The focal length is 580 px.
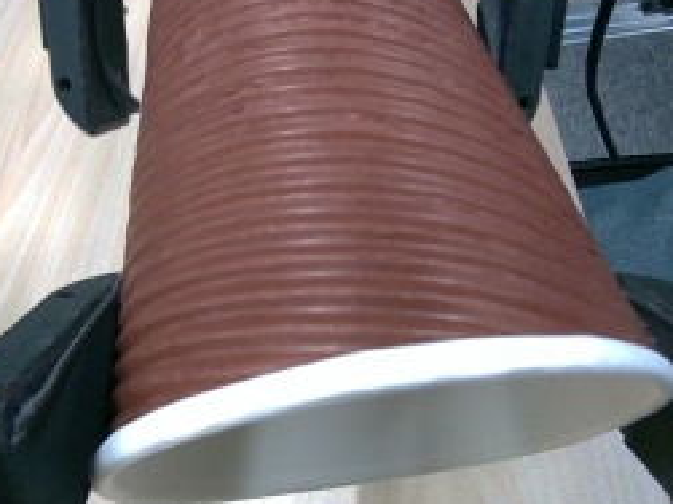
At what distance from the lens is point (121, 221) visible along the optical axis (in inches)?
10.01

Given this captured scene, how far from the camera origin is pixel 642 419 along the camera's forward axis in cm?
8.5

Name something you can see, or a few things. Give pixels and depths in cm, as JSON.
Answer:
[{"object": "cup", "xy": [341, 207], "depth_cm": 6.5}]

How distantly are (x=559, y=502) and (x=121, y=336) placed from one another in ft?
0.481

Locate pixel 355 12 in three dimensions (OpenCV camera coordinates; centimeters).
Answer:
(0.3, -3.4, 8.4)

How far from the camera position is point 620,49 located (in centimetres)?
123.1

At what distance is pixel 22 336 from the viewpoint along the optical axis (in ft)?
0.235

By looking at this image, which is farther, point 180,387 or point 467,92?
point 467,92

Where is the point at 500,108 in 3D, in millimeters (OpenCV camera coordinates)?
(23, -20, 84)

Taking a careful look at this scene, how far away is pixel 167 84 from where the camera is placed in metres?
0.090

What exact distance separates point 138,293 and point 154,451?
0.022 metres

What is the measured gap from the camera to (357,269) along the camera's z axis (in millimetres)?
61

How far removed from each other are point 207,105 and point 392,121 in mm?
26

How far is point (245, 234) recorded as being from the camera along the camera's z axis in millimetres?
67

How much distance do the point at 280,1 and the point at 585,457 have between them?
159 mm

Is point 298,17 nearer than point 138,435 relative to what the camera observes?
No

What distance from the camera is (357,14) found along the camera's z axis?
84 mm

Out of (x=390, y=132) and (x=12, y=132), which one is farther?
(x=12, y=132)
